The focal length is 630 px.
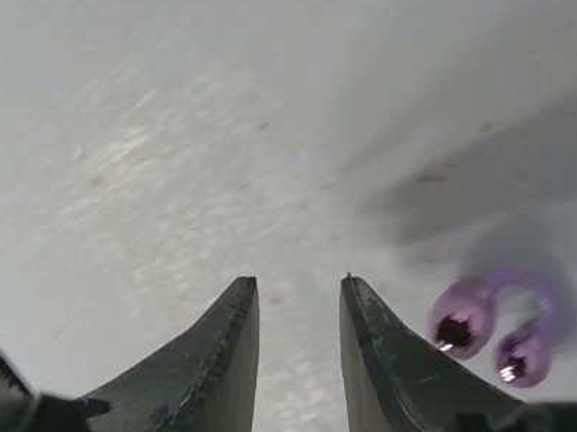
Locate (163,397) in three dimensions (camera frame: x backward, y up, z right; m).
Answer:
(-0.077, -0.022, -0.015)

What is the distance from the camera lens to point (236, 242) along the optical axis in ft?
0.572

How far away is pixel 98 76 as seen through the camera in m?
0.168

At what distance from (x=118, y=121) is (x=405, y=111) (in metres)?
0.082

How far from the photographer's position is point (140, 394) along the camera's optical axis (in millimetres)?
79

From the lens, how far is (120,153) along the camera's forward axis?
17.8cm

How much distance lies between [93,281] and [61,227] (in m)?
0.022

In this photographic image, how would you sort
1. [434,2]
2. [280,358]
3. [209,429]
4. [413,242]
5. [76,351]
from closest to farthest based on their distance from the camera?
[209,429] → [434,2] → [413,242] → [280,358] → [76,351]

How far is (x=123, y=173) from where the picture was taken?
0.597ft

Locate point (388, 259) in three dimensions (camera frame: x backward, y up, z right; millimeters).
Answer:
(-153, -11, 25)

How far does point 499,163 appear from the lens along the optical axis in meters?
0.128

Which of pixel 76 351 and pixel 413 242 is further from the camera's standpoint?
pixel 76 351

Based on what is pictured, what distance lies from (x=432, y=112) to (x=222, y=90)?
5.2 cm

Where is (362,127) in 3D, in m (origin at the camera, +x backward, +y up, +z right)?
(-0.139, 0.020, 0.016)

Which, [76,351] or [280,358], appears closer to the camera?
[280,358]

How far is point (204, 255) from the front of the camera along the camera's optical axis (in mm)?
183

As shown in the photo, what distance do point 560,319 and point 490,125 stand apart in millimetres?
48

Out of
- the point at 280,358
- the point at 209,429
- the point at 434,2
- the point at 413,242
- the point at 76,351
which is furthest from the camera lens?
the point at 76,351

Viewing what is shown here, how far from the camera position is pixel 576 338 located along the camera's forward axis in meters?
0.139

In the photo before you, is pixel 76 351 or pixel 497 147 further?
pixel 76 351

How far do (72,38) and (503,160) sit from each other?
11.4cm

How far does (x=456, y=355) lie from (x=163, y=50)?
102 mm

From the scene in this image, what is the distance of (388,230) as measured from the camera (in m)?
0.149
